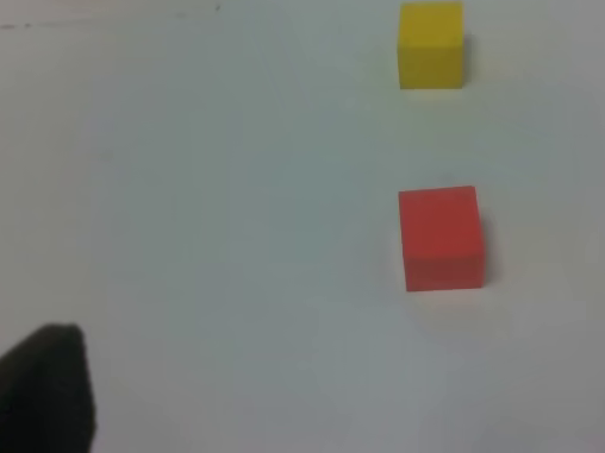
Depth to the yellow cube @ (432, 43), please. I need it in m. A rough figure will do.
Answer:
0.45
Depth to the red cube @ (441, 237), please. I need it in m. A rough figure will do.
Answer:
0.37
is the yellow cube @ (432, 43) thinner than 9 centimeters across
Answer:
Yep.
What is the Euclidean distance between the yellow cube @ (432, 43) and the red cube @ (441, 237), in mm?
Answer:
137
